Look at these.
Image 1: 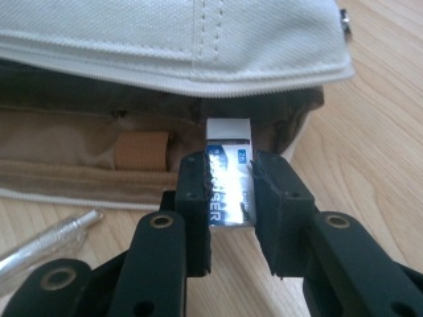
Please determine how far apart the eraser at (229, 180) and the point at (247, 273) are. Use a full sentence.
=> The segment joining the eraser at (229, 180) and the point at (247, 273) has a length of 53 mm.
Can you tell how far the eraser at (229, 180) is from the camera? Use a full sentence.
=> In camera coordinates, the eraser at (229, 180) has a depth of 93 mm.
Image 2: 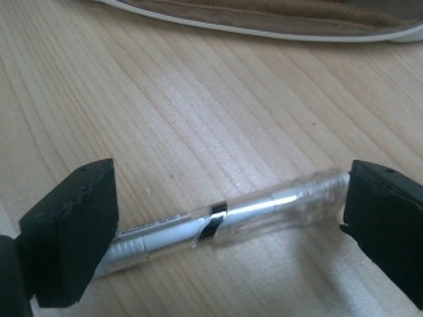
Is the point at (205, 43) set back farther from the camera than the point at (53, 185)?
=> yes
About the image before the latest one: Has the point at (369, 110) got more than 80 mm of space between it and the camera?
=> yes
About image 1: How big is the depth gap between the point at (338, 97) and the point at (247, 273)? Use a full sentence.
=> The depth offset of the point at (338, 97) relative to the point at (247, 273) is 41 mm.
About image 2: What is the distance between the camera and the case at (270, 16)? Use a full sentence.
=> Looking through the camera, the case at (270, 16) is about 131 mm away.
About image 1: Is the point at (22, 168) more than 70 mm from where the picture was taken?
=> yes
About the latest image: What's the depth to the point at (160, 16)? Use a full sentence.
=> The point at (160, 16) has a depth from the camera of 128 mm.
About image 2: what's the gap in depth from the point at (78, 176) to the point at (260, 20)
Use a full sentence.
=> From the camera, the point at (260, 20) is more distant than the point at (78, 176) by 54 mm.
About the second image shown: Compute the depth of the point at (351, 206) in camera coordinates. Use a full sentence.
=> The distance from the camera to the point at (351, 206) is 84 mm.
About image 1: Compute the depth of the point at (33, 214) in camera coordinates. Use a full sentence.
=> Looking through the camera, the point at (33, 214) is about 142 mm away.
